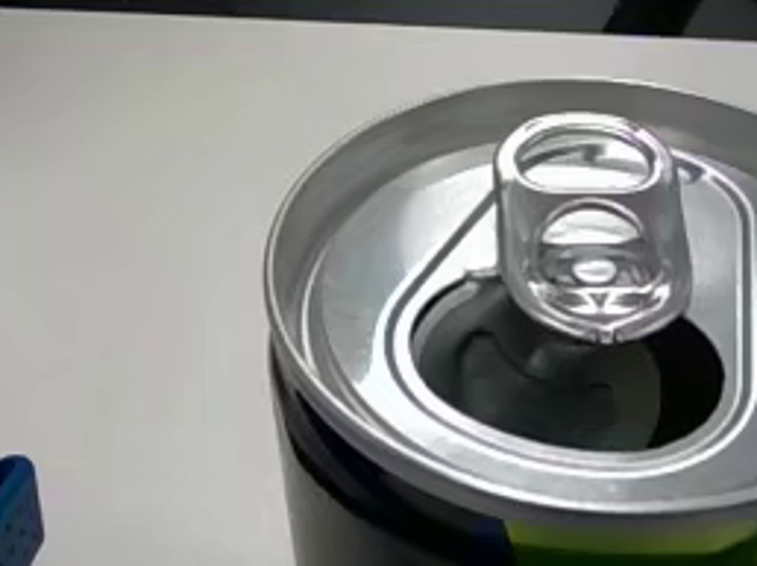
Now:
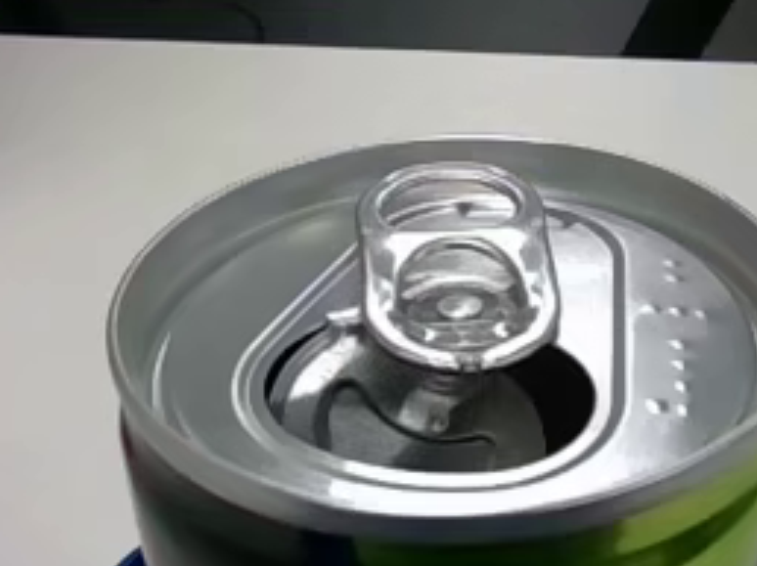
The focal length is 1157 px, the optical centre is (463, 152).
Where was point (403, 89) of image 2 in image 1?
[376, 61]
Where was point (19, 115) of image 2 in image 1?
out of view
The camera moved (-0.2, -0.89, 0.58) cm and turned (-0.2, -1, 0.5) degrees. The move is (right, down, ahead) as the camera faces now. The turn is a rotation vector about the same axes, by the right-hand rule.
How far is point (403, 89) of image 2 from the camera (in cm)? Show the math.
Same point in image 1: (376, 61)
Lens distortion: small
Corrected for the turn = (376, 61) rotated by (0.2, 1, -0.5) degrees = (395, 58)
Disparity in y = 58 - 89 = -31 px
Pixels from centre = 58 - 152 = -94 px
Depth = (focal length * move down - pixels from centre * move ahead) / disparity = (1157 * (-0.89) - (-94) * 0.58) / (-31) = (-1029.73 - (-54.52)) / (-31) = -975.21 / (-31) = 31.5 cm
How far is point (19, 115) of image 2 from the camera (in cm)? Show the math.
Same point in image 1: out of view, so can't triangulate
Depth by eye ≈ 30.9 cm
